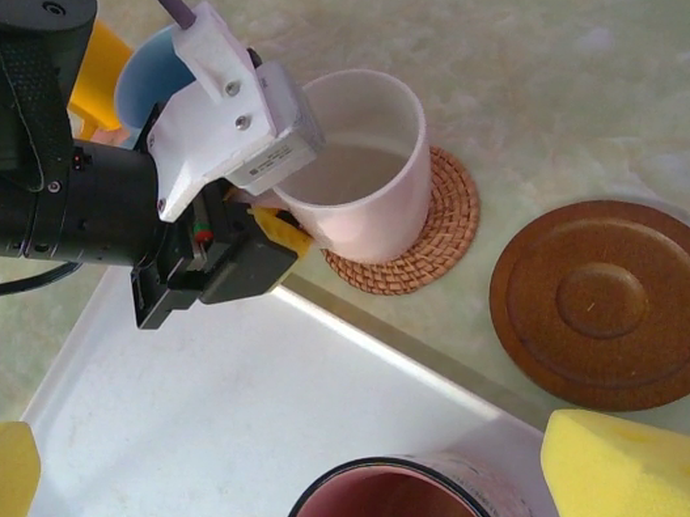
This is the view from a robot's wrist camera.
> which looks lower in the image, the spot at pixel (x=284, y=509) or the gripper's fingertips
the spot at pixel (x=284, y=509)
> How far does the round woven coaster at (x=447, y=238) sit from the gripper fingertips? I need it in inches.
about 9.7 inches
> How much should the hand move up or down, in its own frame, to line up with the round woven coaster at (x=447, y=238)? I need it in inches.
down: 2.3 inches
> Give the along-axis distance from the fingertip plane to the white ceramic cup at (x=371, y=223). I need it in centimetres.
about 16.2 centimetres
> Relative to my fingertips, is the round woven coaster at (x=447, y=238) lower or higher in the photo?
higher
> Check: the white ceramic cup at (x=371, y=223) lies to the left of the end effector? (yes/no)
no
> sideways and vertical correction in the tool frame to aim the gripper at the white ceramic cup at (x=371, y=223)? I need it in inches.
right: 1.7 inches, down: 1.0 inches
